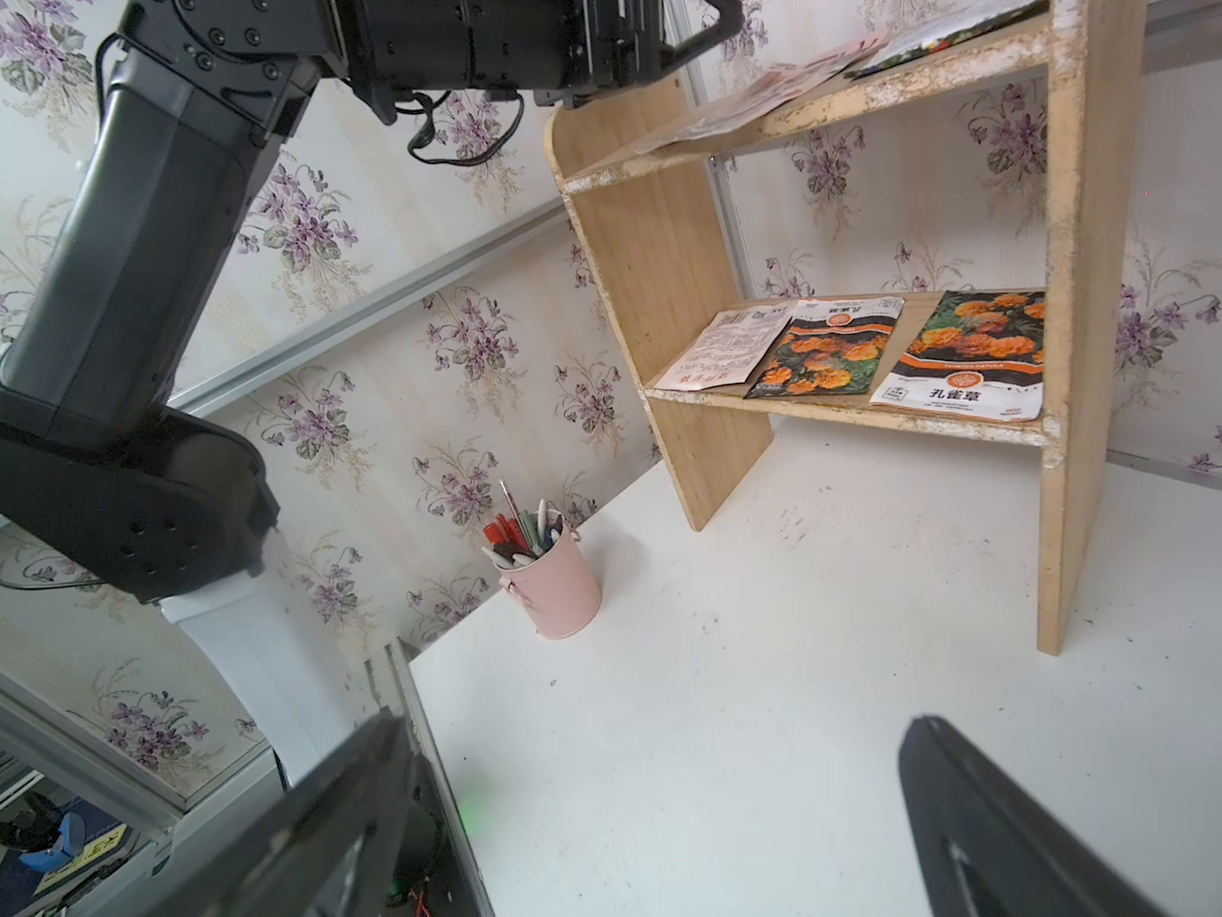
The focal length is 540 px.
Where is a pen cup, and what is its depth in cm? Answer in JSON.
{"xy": [556, 588], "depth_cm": 61.7}
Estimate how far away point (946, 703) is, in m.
0.447
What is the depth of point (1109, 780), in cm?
37.3
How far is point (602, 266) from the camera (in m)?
0.541
